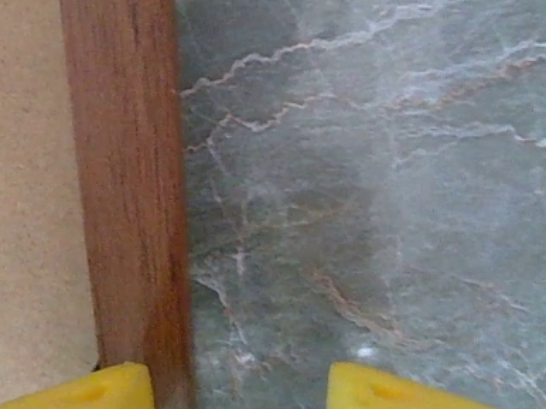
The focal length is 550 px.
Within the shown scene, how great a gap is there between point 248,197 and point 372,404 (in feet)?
0.135

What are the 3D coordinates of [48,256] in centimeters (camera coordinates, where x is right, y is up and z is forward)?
(-4.7, -1.1, 11.3)

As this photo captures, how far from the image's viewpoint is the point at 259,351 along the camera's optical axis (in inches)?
4.38

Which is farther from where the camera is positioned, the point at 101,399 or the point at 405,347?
the point at 405,347

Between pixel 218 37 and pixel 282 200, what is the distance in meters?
0.031

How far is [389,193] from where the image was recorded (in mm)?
103

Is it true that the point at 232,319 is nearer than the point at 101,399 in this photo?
No

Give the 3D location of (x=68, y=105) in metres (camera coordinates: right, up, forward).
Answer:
(-0.040, 0.019, 0.104)

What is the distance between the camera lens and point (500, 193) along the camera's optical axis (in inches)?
4.17

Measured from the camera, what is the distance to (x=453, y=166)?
10.3 cm

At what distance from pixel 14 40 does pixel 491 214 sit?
9.5 cm

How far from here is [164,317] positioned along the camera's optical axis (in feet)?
0.346

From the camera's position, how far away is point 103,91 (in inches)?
3.80

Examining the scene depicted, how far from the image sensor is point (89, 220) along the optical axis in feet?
0.354

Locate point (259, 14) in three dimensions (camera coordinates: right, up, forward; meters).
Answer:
(-0.002, 0.032, 0.091)

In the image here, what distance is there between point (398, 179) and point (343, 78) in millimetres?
21

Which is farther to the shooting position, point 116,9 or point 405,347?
point 405,347

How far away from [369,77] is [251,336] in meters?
0.054

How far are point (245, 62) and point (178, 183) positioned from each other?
2.4cm

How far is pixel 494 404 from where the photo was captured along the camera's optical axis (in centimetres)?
12.2

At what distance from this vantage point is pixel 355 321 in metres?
0.111
